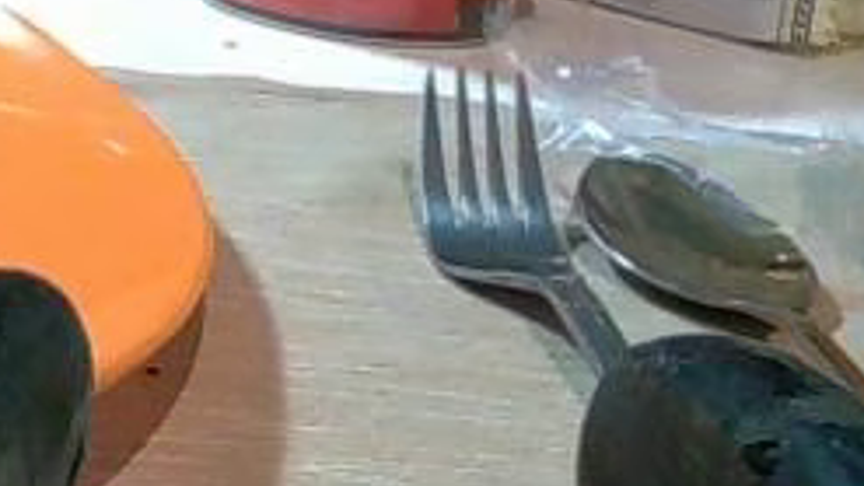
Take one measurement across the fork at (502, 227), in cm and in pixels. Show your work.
Real size ≈ 2.4 cm
Endpoints: (433, 254), (551, 209)
Size in the image = sqrt((551 - 433)^2 + (254 - 209)^2) = 126 px
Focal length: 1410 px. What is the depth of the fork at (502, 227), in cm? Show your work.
Depth = focal length * real size / size in the image = 1410 * 2.4 / 126 = 26.9 cm
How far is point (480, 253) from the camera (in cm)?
25.3
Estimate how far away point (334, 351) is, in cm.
21.7
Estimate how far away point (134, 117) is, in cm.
25.9
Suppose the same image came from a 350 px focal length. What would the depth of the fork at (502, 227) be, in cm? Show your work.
Depth = focal length * real size / size in the image = 350 * 2.4 / 126 = 6.7 cm
